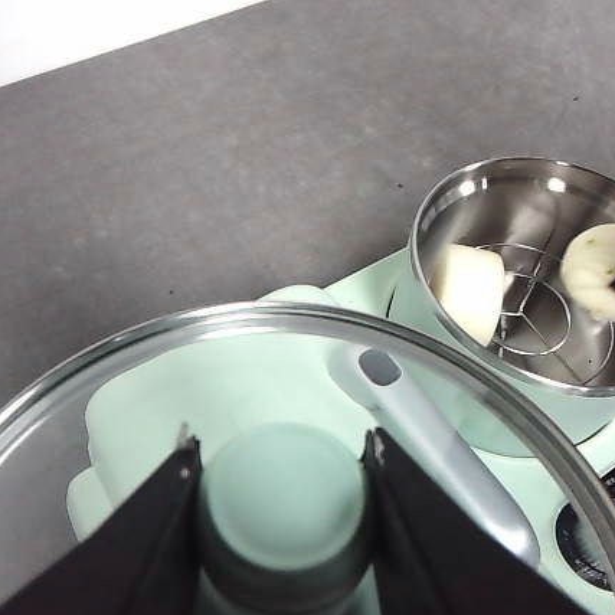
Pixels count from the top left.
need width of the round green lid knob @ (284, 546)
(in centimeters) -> roughly 2.5 cm
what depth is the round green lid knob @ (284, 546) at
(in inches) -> 3.7 in or so.
